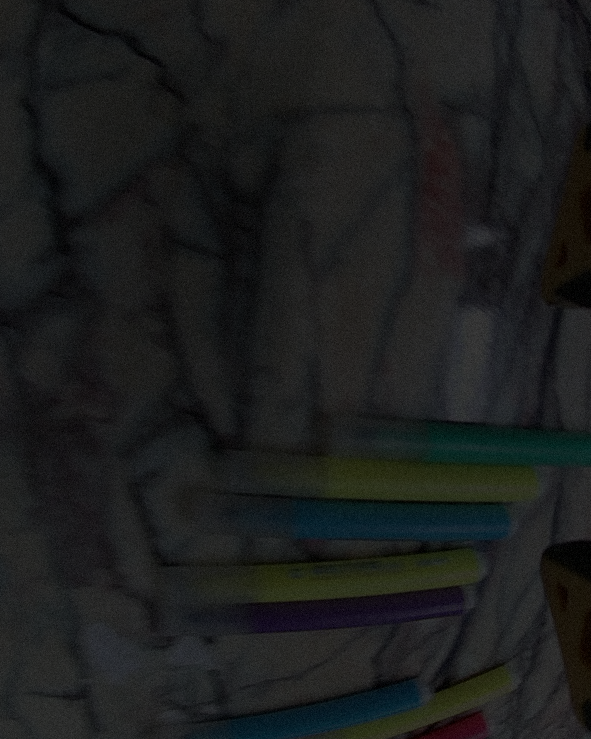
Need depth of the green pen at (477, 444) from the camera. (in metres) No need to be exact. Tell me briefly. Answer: Maybe 0.19 meters.
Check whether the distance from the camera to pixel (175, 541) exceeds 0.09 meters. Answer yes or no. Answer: yes
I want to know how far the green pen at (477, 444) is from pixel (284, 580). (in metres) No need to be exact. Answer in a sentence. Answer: I get 0.09 meters.
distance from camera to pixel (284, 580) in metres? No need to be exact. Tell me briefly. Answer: 0.18 meters, roughly.
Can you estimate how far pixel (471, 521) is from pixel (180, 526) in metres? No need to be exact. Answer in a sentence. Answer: The distance is about 0.12 meters.
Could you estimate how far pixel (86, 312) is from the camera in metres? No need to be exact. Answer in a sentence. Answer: Pixel (86, 312) sits about 0.17 meters away.
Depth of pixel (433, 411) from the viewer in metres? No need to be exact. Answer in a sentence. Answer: It's 0.19 meters away.
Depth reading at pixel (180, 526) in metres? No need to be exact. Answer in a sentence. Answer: It's 0.18 meters away.
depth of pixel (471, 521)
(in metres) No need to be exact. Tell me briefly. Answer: 0.18 meters, roughly.
